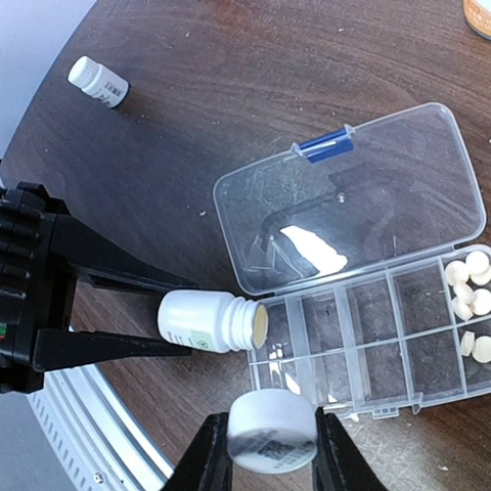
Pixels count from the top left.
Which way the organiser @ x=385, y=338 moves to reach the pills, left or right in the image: right.
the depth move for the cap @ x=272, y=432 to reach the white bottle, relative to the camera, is farther
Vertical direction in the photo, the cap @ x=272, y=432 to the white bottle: up.
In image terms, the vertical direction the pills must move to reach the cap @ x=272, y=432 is down.
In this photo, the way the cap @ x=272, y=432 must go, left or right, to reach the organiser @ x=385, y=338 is right.
